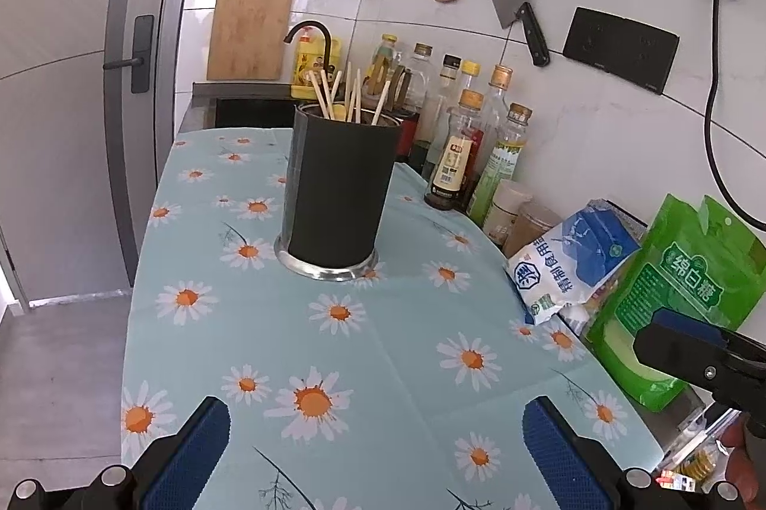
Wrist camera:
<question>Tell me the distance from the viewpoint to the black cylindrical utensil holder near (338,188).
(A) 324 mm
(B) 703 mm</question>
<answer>A</answer>
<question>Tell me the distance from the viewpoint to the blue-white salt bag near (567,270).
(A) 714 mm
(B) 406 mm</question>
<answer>B</answer>
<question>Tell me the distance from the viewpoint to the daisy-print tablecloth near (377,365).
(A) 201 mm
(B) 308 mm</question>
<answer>B</answer>
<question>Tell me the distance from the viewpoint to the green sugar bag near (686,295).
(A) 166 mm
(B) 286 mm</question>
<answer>B</answer>
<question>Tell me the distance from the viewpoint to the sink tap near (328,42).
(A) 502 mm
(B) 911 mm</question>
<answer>B</answer>
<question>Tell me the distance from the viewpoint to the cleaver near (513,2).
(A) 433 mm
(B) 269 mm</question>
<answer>A</answer>
